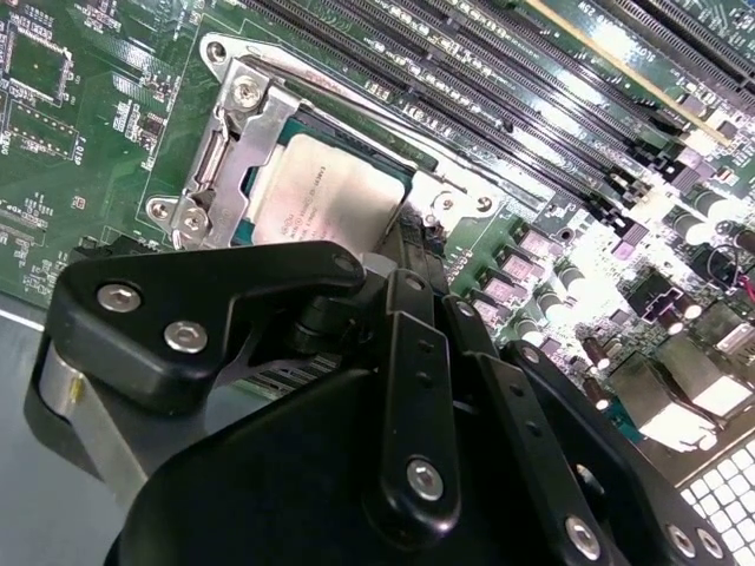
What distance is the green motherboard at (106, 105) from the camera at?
142mm.

